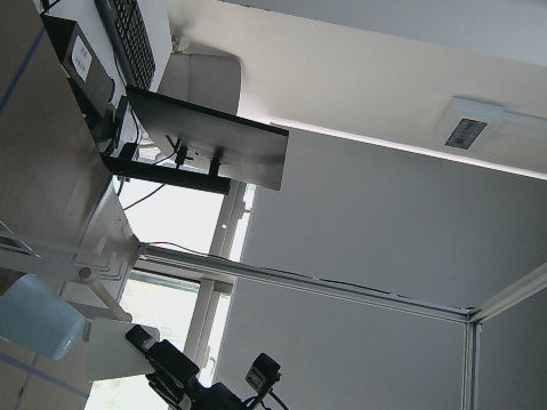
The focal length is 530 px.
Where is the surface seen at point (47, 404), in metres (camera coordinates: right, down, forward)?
(-0.432, 0.382, 0.998)

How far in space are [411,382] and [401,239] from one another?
72.4cm

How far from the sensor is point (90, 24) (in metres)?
1.101

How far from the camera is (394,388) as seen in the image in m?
2.438

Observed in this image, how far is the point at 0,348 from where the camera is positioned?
0.772m

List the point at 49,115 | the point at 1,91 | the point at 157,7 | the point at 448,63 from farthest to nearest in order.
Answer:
the point at 448,63 > the point at 157,7 > the point at 49,115 > the point at 1,91

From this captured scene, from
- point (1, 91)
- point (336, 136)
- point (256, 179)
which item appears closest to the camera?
point (1, 91)

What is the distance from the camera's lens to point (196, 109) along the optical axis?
0.981 m

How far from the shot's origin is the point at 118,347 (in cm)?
64.0

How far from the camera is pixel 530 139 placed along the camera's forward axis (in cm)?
267.1

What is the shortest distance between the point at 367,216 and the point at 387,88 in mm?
670

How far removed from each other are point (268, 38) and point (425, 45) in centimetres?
67.8

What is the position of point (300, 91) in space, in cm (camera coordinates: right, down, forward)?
(13.8, -57.2, 270.8)

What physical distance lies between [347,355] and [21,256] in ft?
6.893

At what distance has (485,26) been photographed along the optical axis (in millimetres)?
2294

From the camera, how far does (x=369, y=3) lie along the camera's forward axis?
2294mm

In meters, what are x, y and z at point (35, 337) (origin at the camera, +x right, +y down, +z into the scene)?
(-0.258, 0.144, 0.569)

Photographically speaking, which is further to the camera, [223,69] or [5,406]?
[223,69]

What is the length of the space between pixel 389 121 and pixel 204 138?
6.086 feet

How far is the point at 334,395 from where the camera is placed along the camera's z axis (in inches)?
95.00

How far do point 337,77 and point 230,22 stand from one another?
1.854 ft

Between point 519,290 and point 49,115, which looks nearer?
point 49,115
